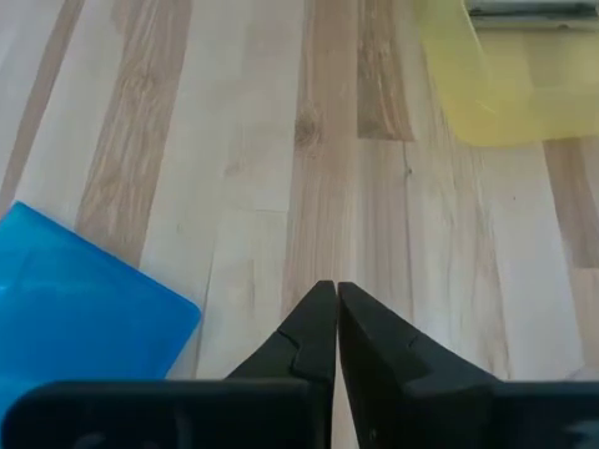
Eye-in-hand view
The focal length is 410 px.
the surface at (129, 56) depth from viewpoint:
30.4 cm.
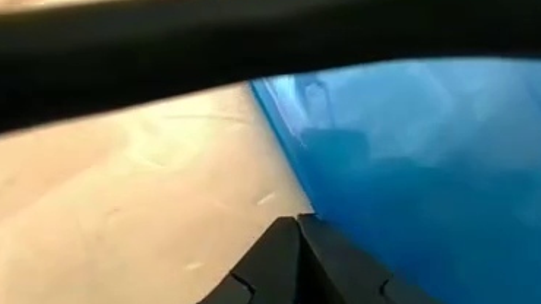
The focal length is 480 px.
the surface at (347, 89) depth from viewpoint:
11.2 cm.
